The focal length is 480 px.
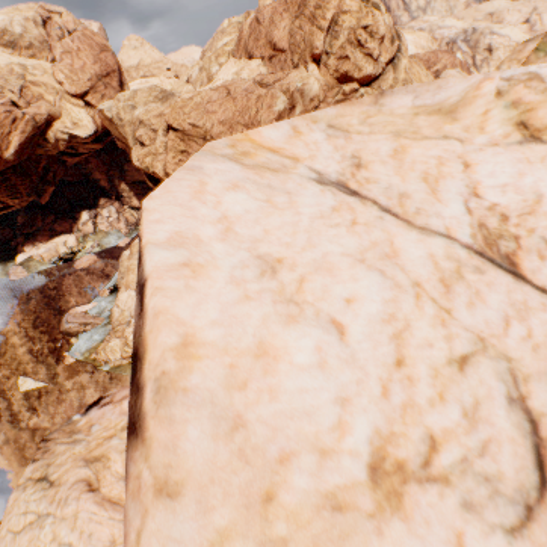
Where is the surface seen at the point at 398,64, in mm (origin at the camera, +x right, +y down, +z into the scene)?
(16970, -28633, 63626)

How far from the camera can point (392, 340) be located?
5624 millimetres

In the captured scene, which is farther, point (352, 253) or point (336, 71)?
point (336, 71)

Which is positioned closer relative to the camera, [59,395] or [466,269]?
[466,269]

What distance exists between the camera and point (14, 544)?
688 inches

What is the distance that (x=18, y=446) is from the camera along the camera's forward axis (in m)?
44.1

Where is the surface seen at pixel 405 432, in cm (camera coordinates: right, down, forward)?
(133, 158, 516)

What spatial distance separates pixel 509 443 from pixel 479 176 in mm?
4172

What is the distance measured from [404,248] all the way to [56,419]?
4820 centimetres

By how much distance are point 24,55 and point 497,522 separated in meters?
90.0

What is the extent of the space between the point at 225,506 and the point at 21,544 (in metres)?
16.9

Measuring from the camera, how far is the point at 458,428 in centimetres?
539

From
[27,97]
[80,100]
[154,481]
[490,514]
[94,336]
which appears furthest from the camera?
[80,100]

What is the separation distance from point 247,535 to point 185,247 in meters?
2.96

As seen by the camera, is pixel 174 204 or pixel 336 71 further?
pixel 336 71

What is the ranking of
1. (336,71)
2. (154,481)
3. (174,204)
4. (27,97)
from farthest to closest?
(27,97) → (336,71) → (174,204) → (154,481)

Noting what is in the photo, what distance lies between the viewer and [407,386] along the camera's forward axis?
5419mm

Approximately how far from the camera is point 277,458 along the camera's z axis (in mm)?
4544

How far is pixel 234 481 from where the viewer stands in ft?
14.5

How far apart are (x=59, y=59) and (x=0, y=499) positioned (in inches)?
2565

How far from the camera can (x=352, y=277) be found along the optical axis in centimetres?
590

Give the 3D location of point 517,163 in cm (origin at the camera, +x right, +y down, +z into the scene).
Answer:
(404, -184, 799)

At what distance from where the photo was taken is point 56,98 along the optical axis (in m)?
73.0
